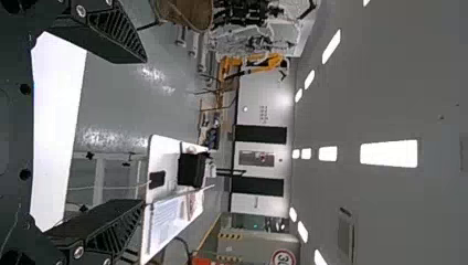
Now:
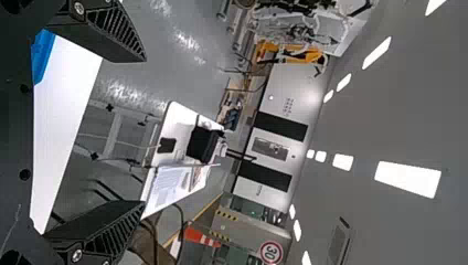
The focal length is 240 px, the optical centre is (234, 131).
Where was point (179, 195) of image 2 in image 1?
[179, 227]
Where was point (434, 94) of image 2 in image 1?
[391, 72]
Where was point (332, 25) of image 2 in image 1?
[286, 30]
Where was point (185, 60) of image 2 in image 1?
[154, 91]
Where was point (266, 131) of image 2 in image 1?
[249, 142]
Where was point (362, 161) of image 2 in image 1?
[346, 149]
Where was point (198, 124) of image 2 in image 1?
[182, 150]
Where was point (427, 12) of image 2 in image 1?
[365, 3]
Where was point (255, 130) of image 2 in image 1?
[238, 144]
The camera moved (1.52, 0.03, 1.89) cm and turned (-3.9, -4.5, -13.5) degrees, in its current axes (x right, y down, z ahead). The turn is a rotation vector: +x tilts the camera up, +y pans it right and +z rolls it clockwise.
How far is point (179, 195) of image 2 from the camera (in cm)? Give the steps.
Match in image 1: (179, 227)
Lens distortion: small
Without the rotation = (179, 227) rotated by (3.9, 4.5, 13.5) degrees = (181, 195)
Shift in x = 181 - 179 = 2 px, too small to triangulate
Depth by eye ≈ 159.1 cm
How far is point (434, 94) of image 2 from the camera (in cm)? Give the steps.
Match in image 1: (391, 72)
Lens distortion: small
Without the rotation = (391, 72) rotated by (3.9, 4.5, 13.5) degrees = (434, 94)
Shift in x = 434 - 434 = 0 px, too small to triangulate
Depth by eye ≈ 259.0 cm
